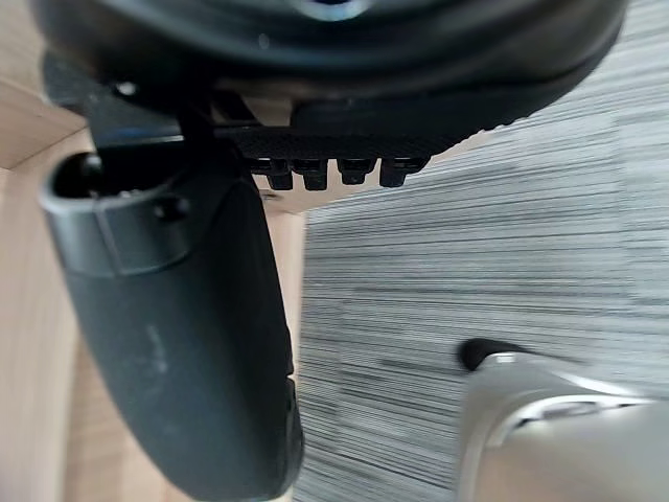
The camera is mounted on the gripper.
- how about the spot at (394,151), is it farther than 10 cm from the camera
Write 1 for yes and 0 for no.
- 0
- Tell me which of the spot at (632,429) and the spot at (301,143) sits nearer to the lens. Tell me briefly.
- The spot at (301,143) is the nearer one.
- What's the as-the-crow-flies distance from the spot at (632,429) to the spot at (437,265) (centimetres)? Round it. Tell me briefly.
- 47 cm or so.
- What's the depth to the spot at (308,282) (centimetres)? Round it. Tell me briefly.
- Somewhere near 77 cm.
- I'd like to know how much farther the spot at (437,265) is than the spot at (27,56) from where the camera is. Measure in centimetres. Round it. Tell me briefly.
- Around 33 cm deeper.
